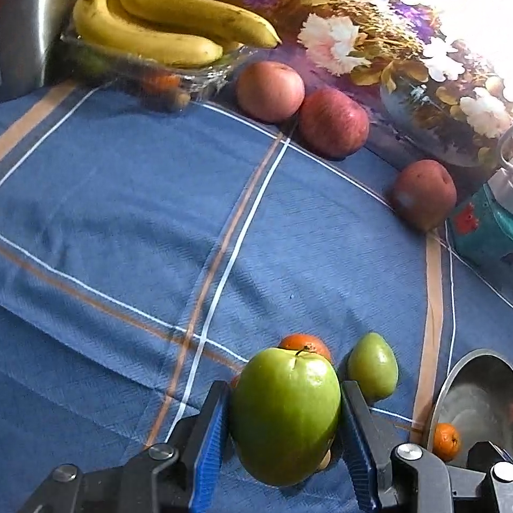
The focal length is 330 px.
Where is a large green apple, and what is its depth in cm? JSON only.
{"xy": [284, 414], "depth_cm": 9.5}
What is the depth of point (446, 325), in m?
0.31
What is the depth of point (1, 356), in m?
0.15
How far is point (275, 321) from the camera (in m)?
0.24
